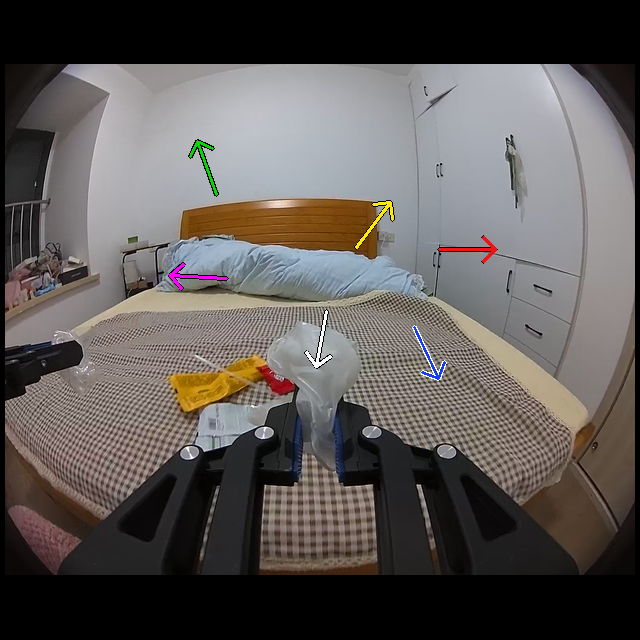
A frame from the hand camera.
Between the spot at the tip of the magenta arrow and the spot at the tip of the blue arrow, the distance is 1.49m.
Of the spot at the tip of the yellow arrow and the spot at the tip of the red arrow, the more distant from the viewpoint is the spot at the tip of the yellow arrow.
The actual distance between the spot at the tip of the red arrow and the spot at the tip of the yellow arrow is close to 1.19m.
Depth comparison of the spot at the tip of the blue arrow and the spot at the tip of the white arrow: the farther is the spot at the tip of the blue arrow.
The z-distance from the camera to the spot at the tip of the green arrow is 1.61m.
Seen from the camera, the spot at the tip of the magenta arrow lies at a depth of 1.28m.
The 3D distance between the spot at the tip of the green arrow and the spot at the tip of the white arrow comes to 2.60m.
